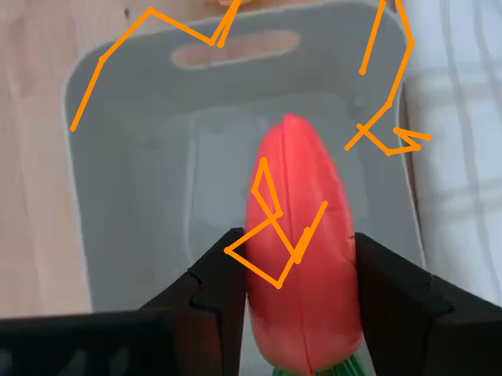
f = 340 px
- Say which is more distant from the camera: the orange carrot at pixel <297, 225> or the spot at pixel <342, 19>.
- The spot at pixel <342, 19>
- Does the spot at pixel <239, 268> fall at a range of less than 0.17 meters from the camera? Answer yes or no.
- Yes
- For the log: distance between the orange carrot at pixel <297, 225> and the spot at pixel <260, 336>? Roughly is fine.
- 0.03 meters
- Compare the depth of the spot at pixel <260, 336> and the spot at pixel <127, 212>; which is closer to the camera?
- The spot at pixel <260, 336>
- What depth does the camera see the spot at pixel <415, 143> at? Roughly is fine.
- 0.19 meters
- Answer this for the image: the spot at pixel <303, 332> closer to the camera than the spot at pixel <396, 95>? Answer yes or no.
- Yes
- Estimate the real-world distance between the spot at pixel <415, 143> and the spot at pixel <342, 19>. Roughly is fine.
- 0.09 meters
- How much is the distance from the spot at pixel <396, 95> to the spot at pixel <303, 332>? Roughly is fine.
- 0.12 meters
